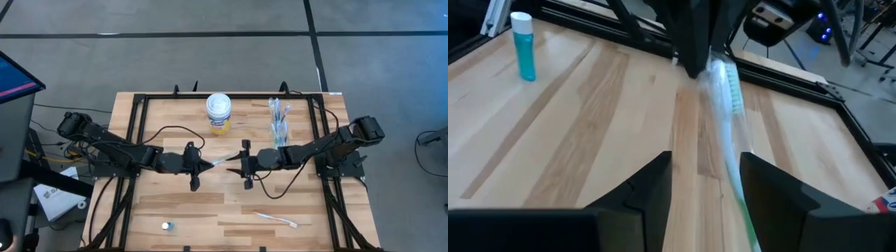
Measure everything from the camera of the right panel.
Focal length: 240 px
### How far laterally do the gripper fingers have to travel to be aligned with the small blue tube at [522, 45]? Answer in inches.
9.0in to the left, roughly.

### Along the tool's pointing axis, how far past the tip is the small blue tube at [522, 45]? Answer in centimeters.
The small blue tube at [522, 45]: 24.0cm.

